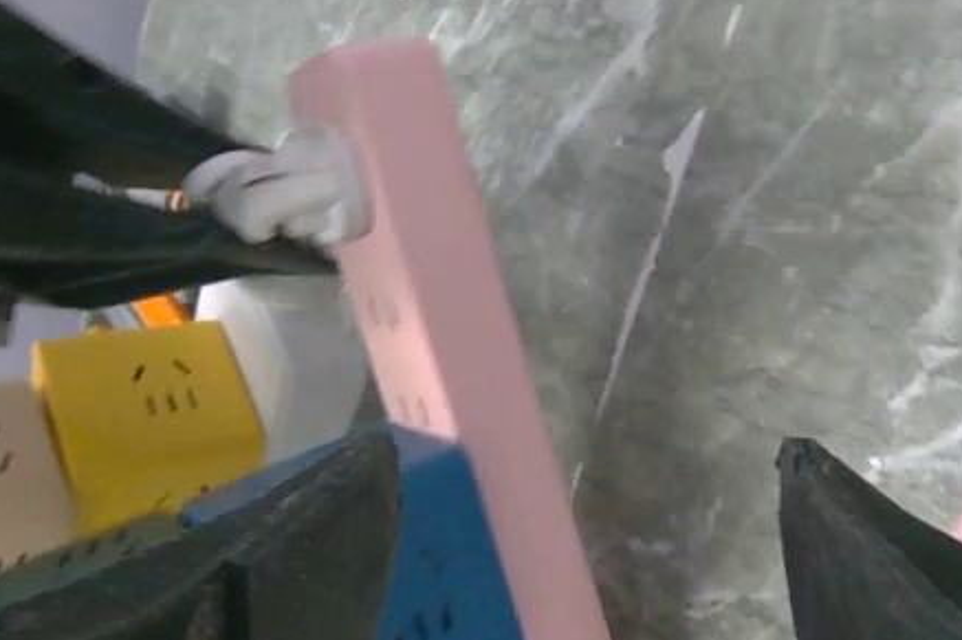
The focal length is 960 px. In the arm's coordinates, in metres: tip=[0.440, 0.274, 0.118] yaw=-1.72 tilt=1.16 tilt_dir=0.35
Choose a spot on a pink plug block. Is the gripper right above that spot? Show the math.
Pink plug block: at (421, 267)
Going straight down, the gripper lands at: (930, 436)
Gap right in the image ≈ -0.083 m
Gap up in the image ≈ 0.039 m
Image right, in the arm's axes = (cos(yaw), sin(yaw)) = (cos(-1.72), sin(-1.72)) = (-0.149, -0.989)
Image up, in the arm's axes = (-sin(yaw), cos(yaw)) = (0.989, -0.149)
Move = gap right × image right + gap up × image up = -0.083 × (-0.149, -0.989) + 0.039 × (0.989, -0.149) = (0.051, 0.076) m
New position = tip + move = (0.440, 0.274) + (0.051, 0.076) = (0.491, 0.350) m
Distance to move = √(0.051² + 0.076²) = 0.092 m
Lined up (within 0.02 m)? 0.092 ≥ 0.02, so no
